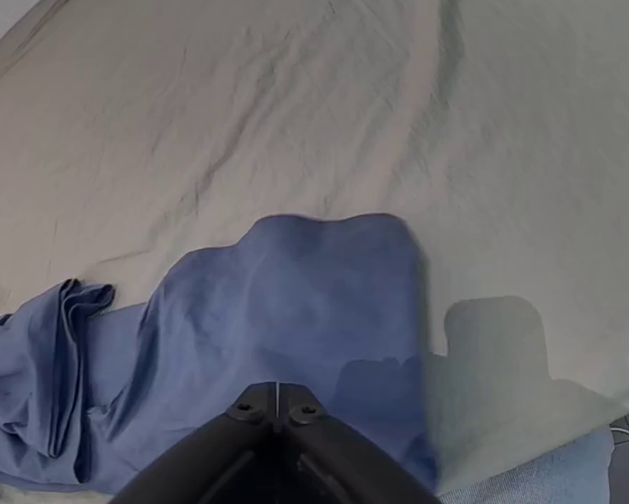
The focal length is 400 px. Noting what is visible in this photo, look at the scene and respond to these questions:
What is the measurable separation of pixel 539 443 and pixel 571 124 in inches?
7.75

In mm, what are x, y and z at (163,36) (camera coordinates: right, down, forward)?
(-206, -296, 477)

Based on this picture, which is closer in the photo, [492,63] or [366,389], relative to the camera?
[366,389]

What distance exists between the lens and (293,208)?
0.935 feet

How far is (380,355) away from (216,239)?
0.160 m

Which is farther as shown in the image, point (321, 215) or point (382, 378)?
point (321, 215)

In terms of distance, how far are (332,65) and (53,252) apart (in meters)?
0.346

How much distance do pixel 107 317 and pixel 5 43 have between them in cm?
139.9

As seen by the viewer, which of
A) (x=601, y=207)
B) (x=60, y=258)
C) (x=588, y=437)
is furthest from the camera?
(x=60, y=258)

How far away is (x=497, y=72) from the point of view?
265 mm

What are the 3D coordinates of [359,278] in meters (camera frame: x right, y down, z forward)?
(0.025, 0.015, 0.219)

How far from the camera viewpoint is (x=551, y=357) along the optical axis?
189mm

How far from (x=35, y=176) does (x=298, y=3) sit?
41.8 cm

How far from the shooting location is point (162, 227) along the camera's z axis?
32.7 centimetres

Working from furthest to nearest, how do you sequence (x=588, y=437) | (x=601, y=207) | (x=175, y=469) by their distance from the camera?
(x=601, y=207) > (x=588, y=437) > (x=175, y=469)

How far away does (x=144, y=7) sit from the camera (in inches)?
21.97

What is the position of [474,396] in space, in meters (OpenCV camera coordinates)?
(0.085, 0.077, 0.197)

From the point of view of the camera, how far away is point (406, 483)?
0.068 metres

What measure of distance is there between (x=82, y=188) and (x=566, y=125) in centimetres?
46.5

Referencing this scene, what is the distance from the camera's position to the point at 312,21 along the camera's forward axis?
0.366m

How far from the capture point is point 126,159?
0.388m

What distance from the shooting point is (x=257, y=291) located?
225 mm
